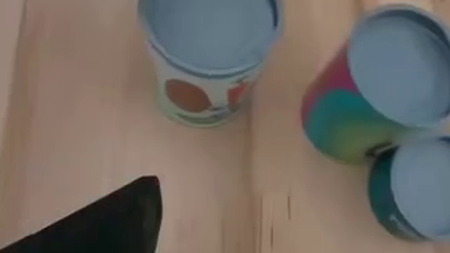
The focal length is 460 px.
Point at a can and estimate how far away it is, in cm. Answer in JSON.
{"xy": [211, 0], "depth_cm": 21.5}
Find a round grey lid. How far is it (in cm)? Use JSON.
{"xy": [435, 161], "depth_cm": 26.9}
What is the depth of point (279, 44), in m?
0.302
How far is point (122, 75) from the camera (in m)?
0.273
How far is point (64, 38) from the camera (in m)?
0.272
